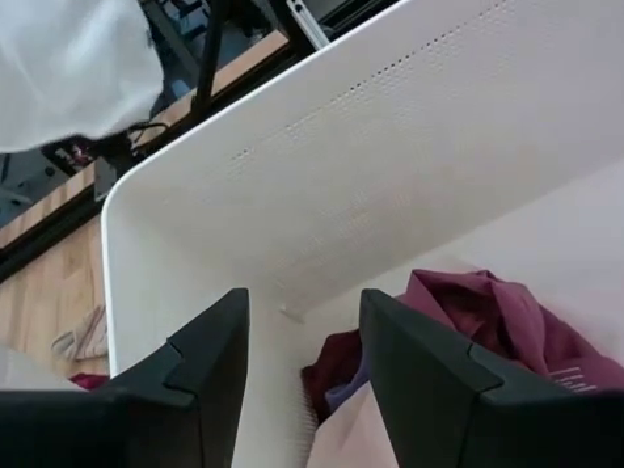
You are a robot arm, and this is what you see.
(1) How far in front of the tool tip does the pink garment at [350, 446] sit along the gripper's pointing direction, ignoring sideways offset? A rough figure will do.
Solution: About 9 centimetres
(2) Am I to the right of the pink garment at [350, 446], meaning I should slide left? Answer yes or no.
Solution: No
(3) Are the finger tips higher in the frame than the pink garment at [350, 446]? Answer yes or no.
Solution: Yes
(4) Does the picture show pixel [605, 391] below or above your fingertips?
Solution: Below
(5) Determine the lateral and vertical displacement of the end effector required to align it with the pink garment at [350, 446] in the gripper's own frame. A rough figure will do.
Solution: 4 centimetres right, 14 centimetres down
